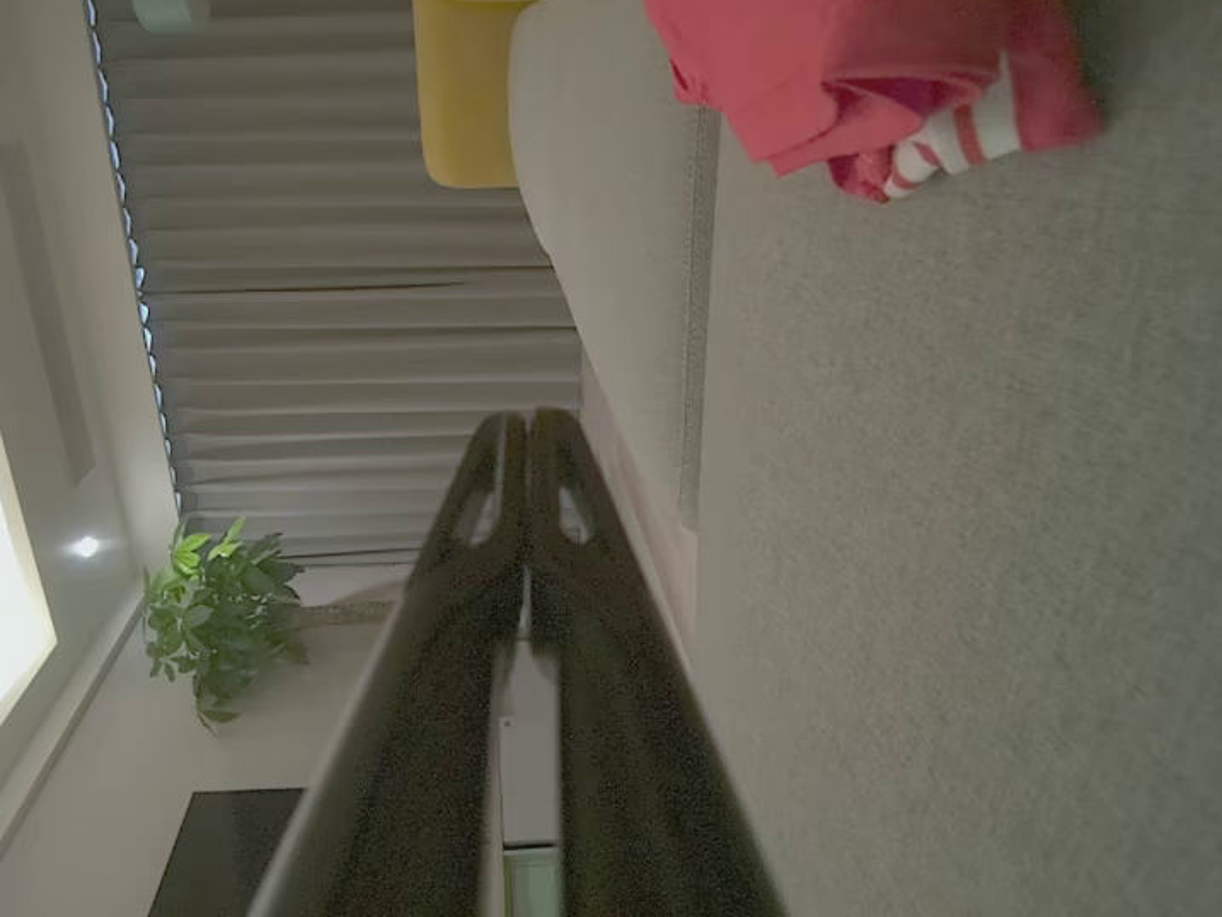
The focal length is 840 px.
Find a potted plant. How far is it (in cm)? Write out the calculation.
Location: (219, 595)
Opposite edges: (145, 631), (296, 619)
Span in the image = sqrt((296 - 145)^2 + (631 - 619)^2) = 151 px
Real span: about 62.1 cm
Depth = focal length * real span / span in the image = 840 * 62.1 / 151 = 345.5 cm
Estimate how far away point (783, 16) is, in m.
0.197
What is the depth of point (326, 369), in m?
4.103
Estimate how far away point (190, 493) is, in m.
4.262
